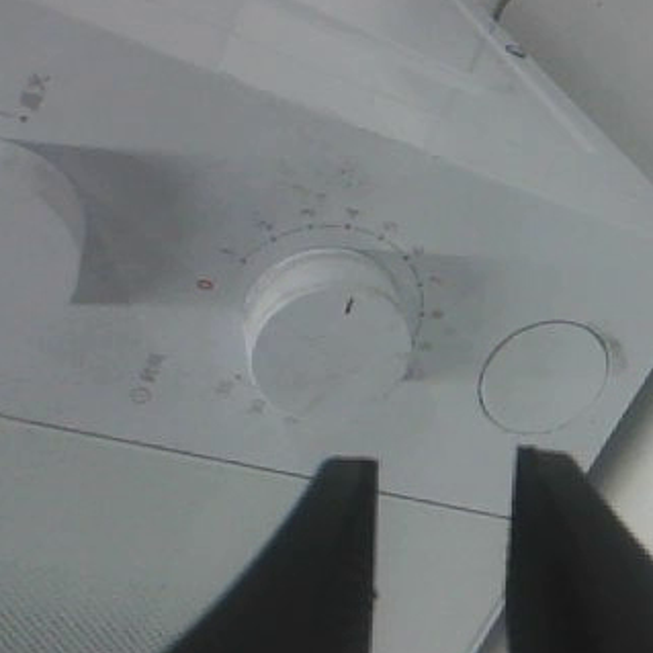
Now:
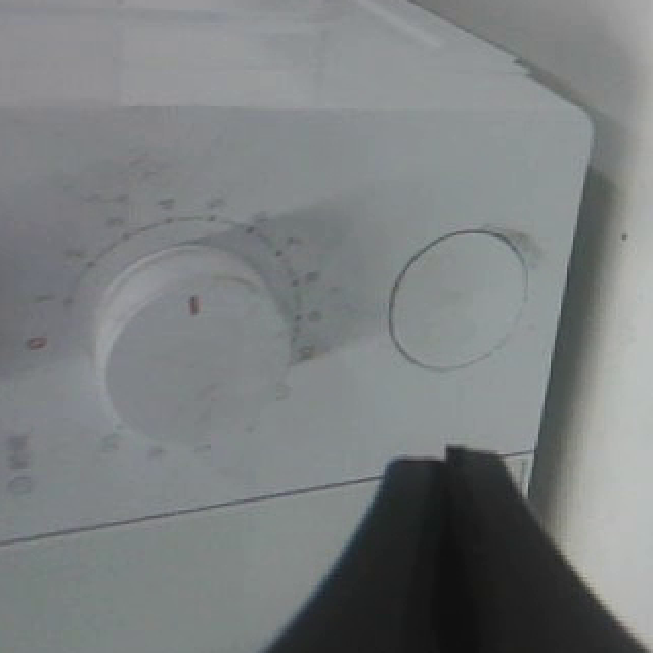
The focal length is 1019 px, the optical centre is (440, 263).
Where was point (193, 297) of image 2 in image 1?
[351, 299]
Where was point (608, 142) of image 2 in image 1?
out of view
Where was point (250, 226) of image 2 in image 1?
[409, 254]
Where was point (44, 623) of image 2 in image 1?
[102, 516]
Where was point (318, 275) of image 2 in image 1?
[443, 313]
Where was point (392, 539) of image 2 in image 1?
on the gripper
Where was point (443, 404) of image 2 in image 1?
[493, 457]
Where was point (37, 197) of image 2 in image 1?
[260, 172]
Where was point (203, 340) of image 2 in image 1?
[343, 336]
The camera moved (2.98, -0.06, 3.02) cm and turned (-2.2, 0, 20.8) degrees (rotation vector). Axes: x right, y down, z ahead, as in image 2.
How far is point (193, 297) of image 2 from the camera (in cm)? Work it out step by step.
Same point in image 1: (351, 299)
Lens distortion: small
Without the rotation = (351, 299) rotated by (2.2, 0, -20.8) degrees = (363, 290)
Shift in x = 363 − 193 = 170 px
Pixels from centre = 363 − 440 = -77 px
Depth = (focal length × move right − pixels from centre × move ahead) / shift = (1019 × 2.98 − (-77) × 3.02) / 170 = (3036.62 − (-232.54)) / 170 = 3269.16 / 170 = 19.2 cm
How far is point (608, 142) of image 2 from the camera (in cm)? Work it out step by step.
Same point in image 1: out of view, so can't triangulate
Depth by eye ≈ 26.1 cm
